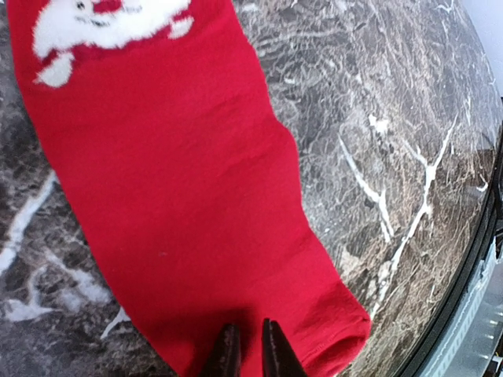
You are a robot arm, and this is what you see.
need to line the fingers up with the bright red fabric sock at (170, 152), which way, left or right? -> left
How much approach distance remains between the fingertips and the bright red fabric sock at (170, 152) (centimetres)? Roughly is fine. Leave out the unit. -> 2
